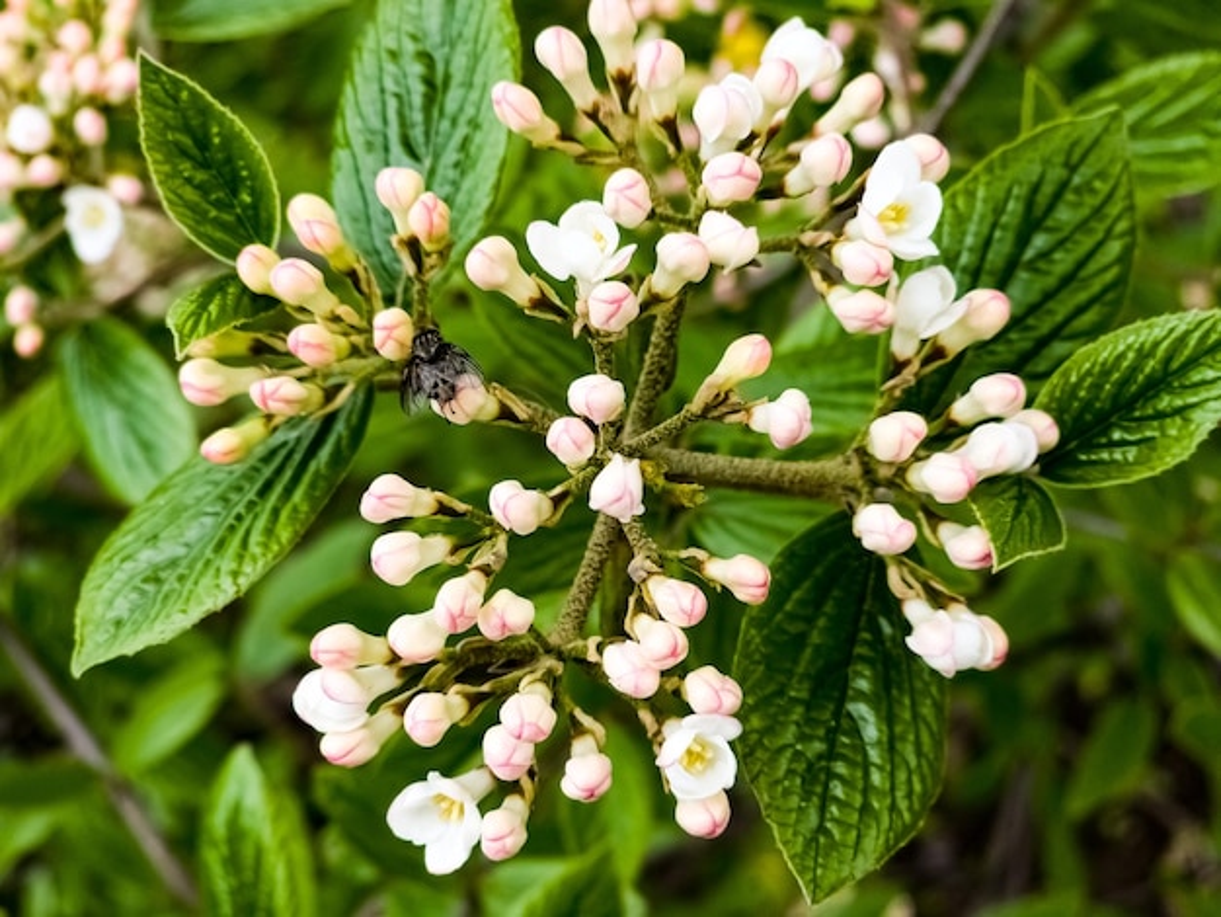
The straight-line distance between the black fly at x=435, y=371 and the green leaf at x=835, y=713 is 5.6 centimetres.
The direct distance between the white flower at x=900, y=205 and the pink flower bud at x=406, y=555 works out to 6.1 centimetres.
Measured from the camera, the black fly at x=435, y=371 is 20.8 centimetres away.
The true width of the green leaf at x=835, y=713 is 2.1 centimetres.
The true width of the white flower at x=900, y=205 is 1.2 centimetres.
